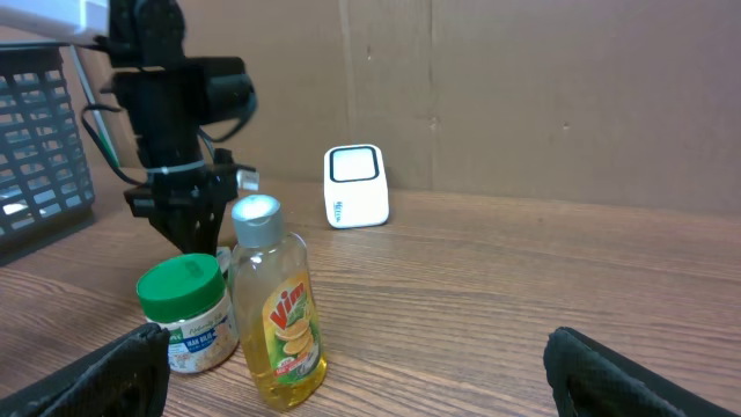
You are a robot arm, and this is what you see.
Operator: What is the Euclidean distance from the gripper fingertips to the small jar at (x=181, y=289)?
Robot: I estimate 25.4 centimetres.
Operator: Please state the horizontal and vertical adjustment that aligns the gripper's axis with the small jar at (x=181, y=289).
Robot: Go 15.0 centimetres left and 11.3 centimetres down.
